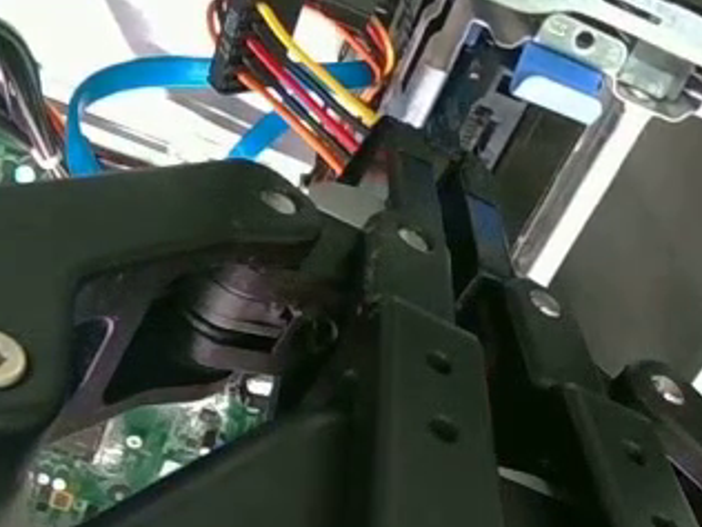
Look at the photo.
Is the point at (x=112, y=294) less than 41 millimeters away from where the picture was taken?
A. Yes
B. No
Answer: B.
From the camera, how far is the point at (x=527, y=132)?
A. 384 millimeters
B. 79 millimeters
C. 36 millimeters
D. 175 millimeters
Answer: D.
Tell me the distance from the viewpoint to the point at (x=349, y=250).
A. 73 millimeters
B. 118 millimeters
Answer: B.
